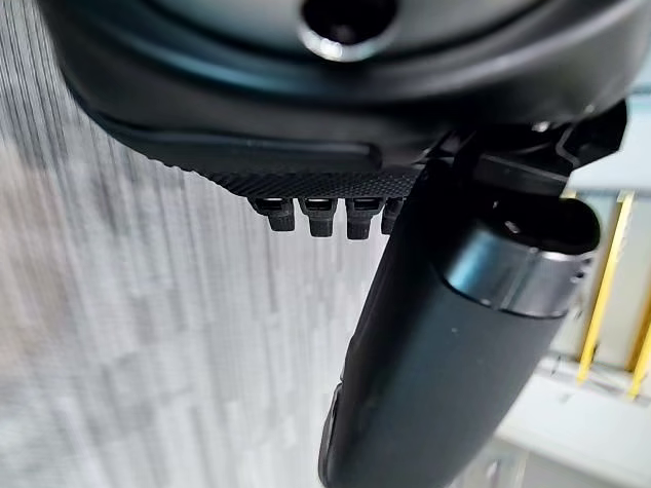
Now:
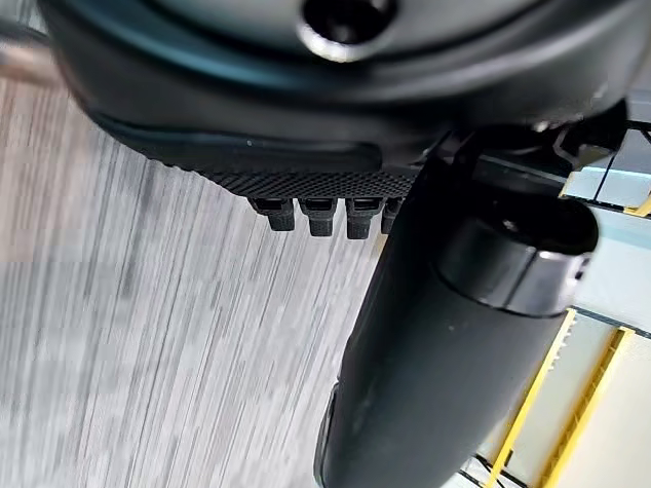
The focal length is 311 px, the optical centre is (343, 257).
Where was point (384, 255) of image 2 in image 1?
on the gripper
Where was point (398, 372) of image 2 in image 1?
on the gripper
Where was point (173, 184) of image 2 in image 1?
hidden
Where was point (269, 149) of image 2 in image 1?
on the gripper
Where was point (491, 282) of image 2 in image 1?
on the gripper
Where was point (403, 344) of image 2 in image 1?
on the gripper
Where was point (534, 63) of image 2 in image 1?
on the gripper
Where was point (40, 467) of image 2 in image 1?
[263, 437]
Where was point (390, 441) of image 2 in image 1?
on the gripper
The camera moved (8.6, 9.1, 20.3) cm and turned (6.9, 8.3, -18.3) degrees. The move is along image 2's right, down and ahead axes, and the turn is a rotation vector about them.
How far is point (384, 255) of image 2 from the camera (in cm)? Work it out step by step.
In image 1: it moves with the camera, so can't triangulate
Estimated depth ≈ 6.3 cm
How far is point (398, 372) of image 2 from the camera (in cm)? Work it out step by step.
In image 1: it moves with the camera, so can't triangulate
Estimated depth ≈ 6.0 cm
